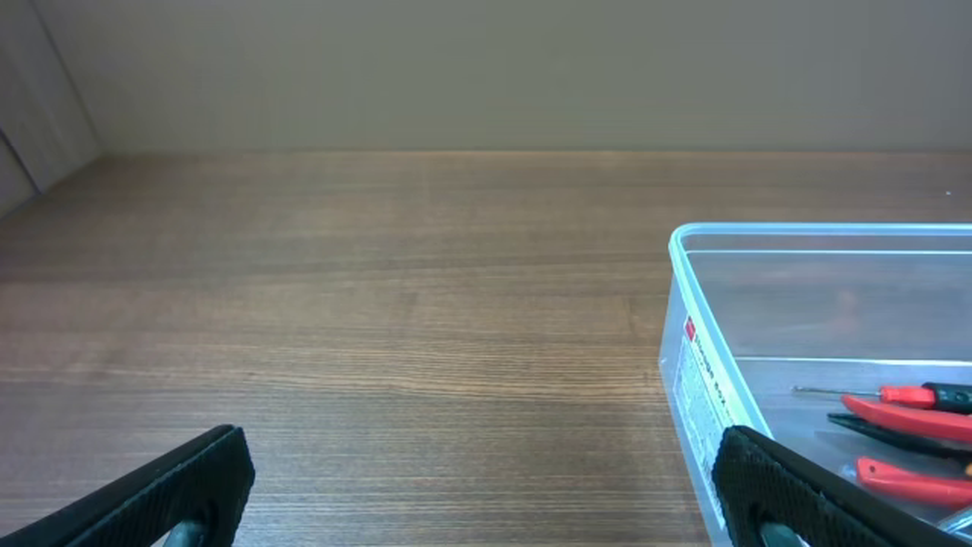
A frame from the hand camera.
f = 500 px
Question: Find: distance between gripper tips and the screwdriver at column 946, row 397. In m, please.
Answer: 0.321m

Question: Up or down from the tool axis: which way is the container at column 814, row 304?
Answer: down

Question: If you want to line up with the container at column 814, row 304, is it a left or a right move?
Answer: right

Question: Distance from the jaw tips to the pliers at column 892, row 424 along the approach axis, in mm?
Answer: 132mm

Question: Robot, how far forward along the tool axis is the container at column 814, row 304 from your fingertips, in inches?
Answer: 7.4in

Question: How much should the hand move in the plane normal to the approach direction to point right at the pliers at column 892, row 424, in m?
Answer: right: 0.221m, down: 0.117m

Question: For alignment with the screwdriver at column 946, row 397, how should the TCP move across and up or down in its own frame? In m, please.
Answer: right: 0.262m, down: 0.112m

